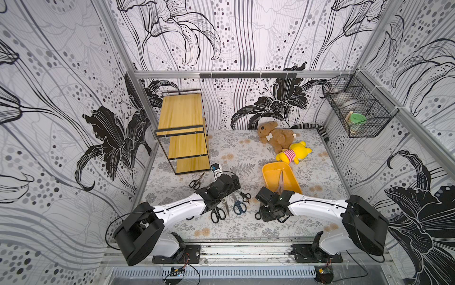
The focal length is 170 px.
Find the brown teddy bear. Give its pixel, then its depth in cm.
(280, 140), 103.4 cm
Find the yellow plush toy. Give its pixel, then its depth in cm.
(295, 152), 103.0 cm
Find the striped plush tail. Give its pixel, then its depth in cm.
(300, 125), 123.8 cm
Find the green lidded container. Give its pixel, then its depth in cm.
(355, 120), 79.8 cm
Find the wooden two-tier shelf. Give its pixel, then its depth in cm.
(184, 139), 95.7 cm
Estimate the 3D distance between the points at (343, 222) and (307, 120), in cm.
89.9
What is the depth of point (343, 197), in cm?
92.0
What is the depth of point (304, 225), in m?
0.826
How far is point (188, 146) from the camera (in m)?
0.924
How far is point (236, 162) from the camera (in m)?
1.068
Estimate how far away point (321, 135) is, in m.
1.232
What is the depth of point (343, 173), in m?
1.064
